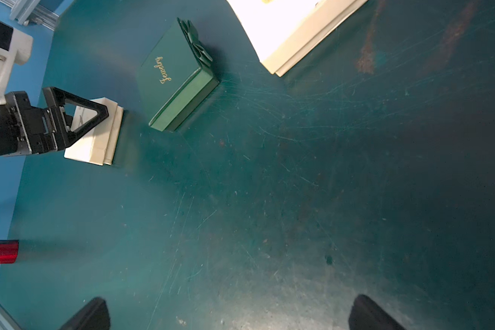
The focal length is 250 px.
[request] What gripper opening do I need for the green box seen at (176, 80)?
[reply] 3.5 inches
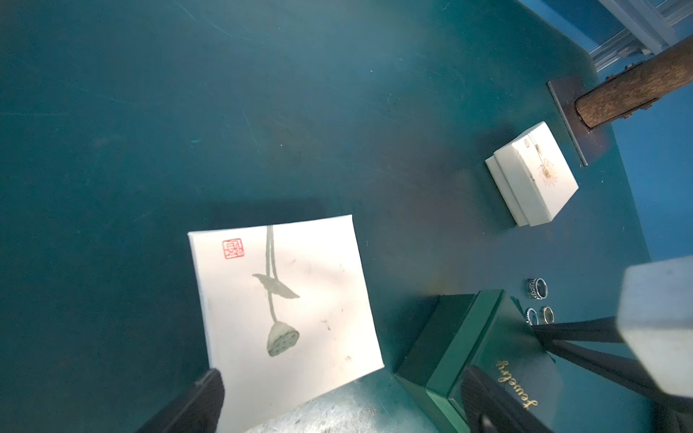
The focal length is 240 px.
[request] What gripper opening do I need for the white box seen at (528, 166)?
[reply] 3.3 inches
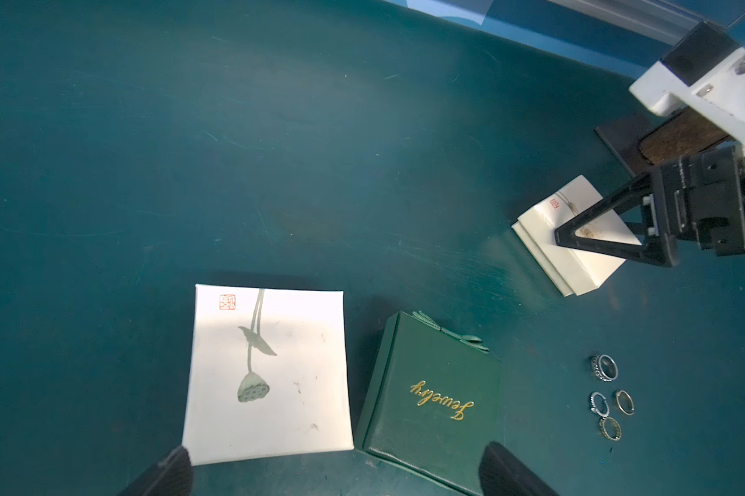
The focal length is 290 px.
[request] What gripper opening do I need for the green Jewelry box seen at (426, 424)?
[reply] 3.3 inches
